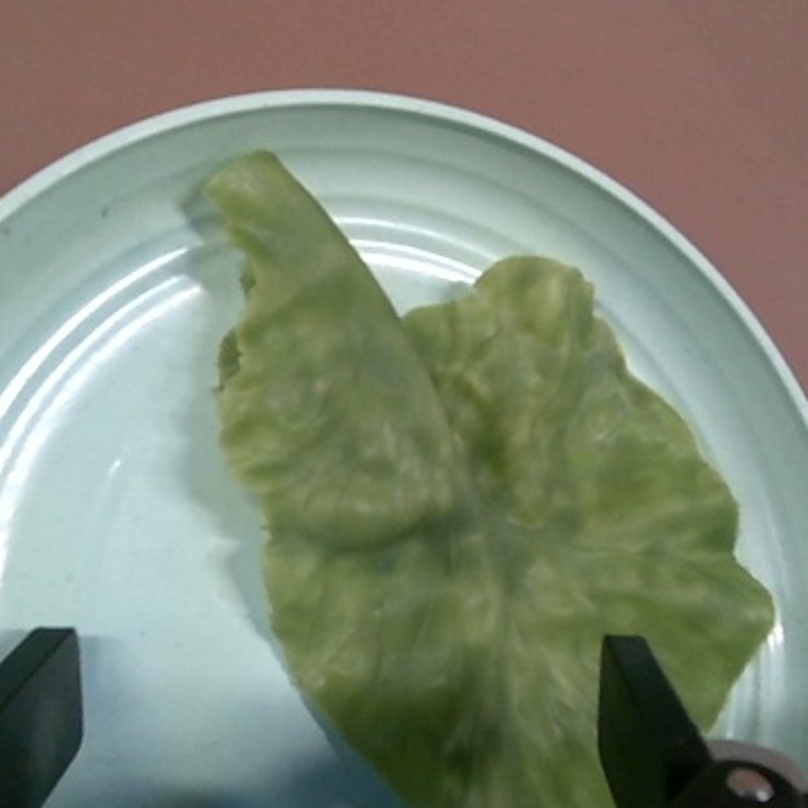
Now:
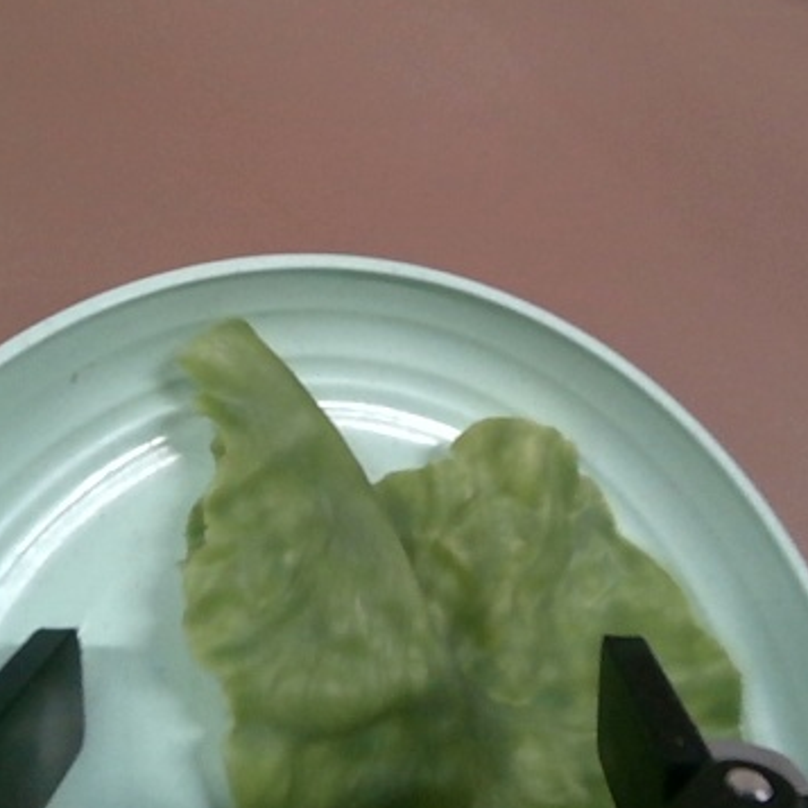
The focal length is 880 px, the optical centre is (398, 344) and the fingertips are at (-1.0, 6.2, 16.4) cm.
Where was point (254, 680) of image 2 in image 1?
[289, 497]
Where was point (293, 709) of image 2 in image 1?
[325, 524]
